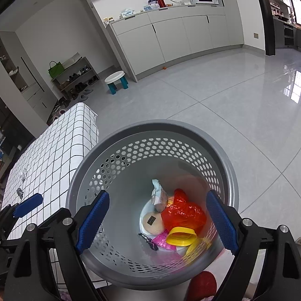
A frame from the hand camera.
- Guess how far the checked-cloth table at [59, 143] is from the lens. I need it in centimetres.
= 40.2
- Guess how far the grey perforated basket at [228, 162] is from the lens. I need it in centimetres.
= 16.1
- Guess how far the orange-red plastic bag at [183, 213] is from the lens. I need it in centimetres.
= 28.5
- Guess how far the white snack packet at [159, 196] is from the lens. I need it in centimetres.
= 33.7
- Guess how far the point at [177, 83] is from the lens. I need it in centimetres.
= 125.9
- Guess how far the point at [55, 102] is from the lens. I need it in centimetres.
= 237.8
